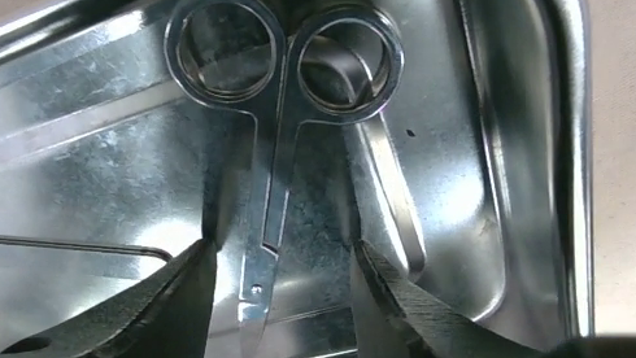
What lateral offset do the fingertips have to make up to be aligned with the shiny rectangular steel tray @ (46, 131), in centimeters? Measured left/right from the fingertips, the shiny rectangular steel tray @ (46, 131) sits 6.0cm left.
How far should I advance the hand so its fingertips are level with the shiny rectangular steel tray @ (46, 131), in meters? The fingertips would come level with the shiny rectangular steel tray @ (46, 131) after a forward move of 0.013m.
